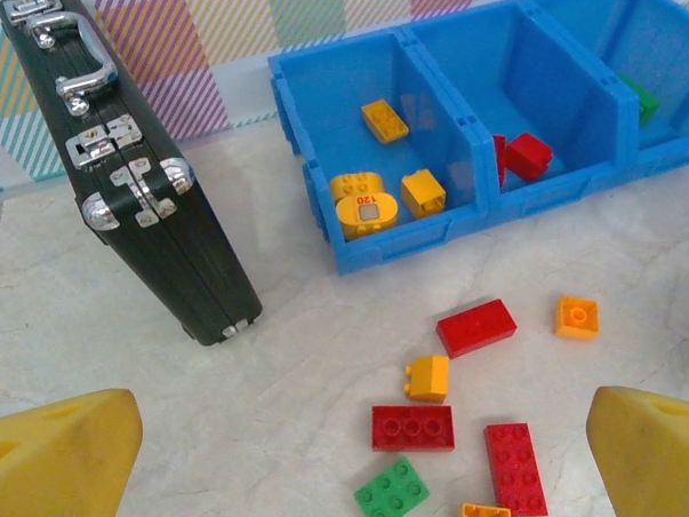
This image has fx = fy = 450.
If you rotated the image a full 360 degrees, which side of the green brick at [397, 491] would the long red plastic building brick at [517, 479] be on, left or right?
Right.
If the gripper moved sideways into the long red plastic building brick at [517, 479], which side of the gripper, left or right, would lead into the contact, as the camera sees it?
Right.
